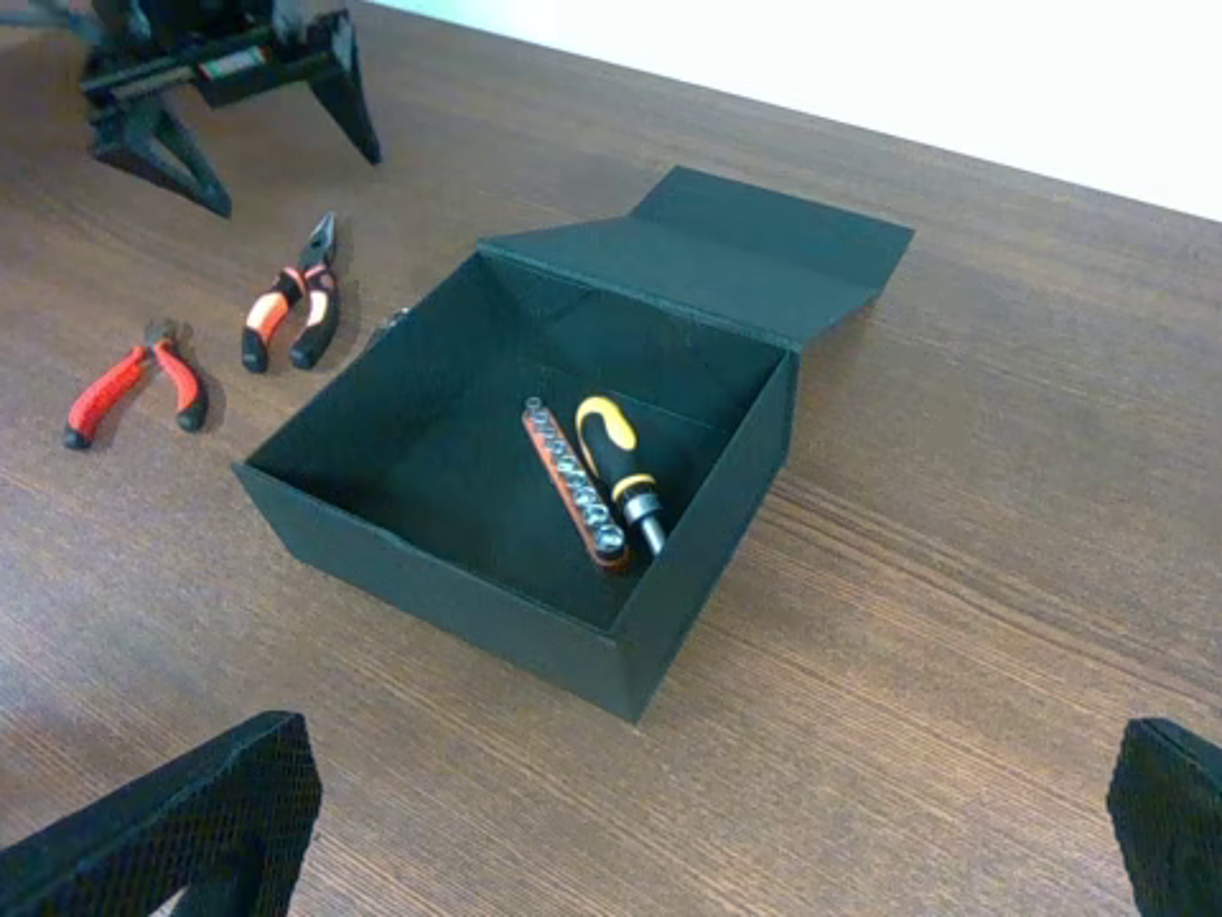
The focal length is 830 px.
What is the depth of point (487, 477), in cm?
46.3
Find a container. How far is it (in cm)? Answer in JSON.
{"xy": [454, 574], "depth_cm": 33.6}
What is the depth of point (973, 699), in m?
0.39
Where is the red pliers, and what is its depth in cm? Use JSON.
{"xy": [98, 401], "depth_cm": 49.2}
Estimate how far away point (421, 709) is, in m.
0.38
